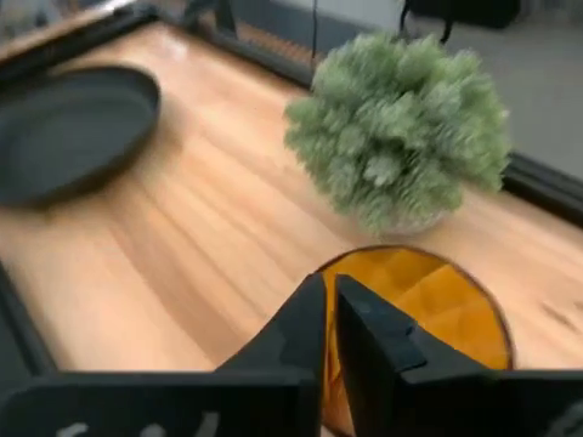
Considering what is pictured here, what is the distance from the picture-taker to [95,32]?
652 mm

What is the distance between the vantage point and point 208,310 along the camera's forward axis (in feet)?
1.01

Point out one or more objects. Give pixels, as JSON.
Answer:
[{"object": "cup", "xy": [445, 305]}]

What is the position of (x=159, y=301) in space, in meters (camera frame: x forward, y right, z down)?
(0.318, -0.106, 0.067)

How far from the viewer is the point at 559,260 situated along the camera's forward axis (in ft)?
0.98

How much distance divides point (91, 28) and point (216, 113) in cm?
36.4

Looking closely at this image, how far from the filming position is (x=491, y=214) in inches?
13.22

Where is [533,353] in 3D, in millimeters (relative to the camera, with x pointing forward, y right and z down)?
(258, 162, 91)

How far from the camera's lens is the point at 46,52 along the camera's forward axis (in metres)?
0.62

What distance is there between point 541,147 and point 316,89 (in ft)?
5.70

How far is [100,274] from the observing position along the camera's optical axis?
1.119 feet

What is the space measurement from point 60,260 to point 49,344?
83 millimetres

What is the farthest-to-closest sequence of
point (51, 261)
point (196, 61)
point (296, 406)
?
1. point (196, 61)
2. point (51, 261)
3. point (296, 406)

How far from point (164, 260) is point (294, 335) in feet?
0.97

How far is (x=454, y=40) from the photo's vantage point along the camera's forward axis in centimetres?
219.7

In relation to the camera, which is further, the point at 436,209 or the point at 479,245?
the point at 479,245

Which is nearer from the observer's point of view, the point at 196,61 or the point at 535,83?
the point at 196,61

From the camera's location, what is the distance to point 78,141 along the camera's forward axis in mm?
471
